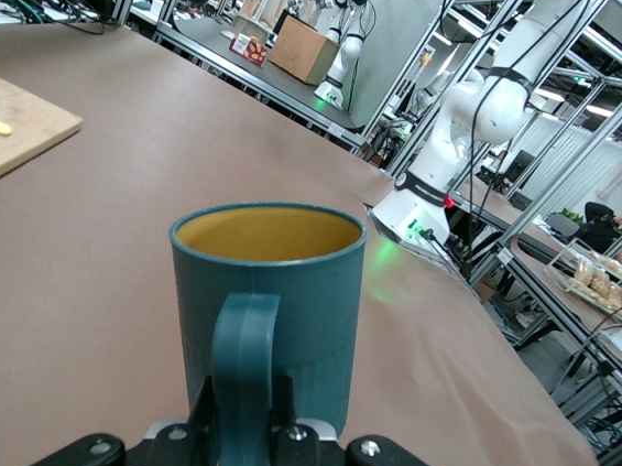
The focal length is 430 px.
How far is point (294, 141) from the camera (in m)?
1.359
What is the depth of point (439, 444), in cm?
47.8
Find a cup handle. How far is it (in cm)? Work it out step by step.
Location: (241, 356)
Endpoints: (216, 394), (271, 397)
Size in the image = sqrt((271 - 216)^2 + (397 - 394)^2) = 55 px
Physical size ≈ 1.6 cm
Distance from the camera = focal length * physical size / size in the image = 430 * 1.6 / 55 = 12.5 cm
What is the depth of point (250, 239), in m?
0.187
